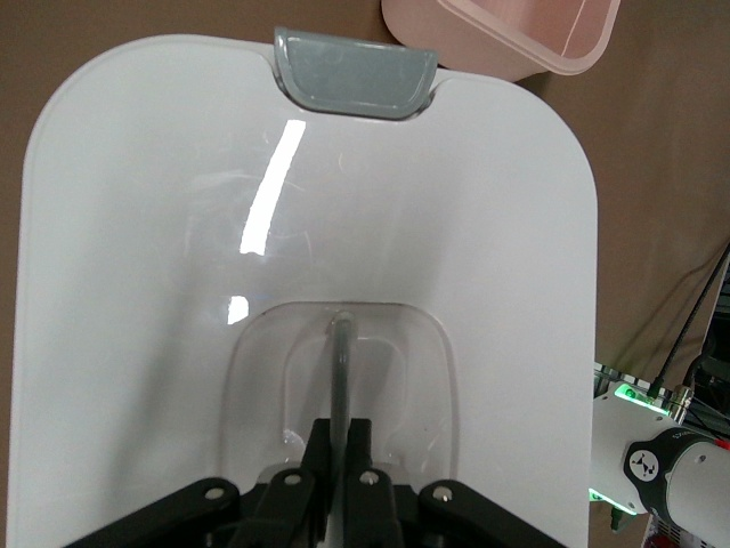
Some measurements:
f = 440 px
### What is the true length of the grey clip, not its size in pixels?
Options: 56 millimeters | 28 millimeters | 113 millimeters | 14 millimeters
56 millimeters

### how far away is the grey clip from the camera in this shot
Options: 159 millimeters | 337 millimeters
159 millimeters

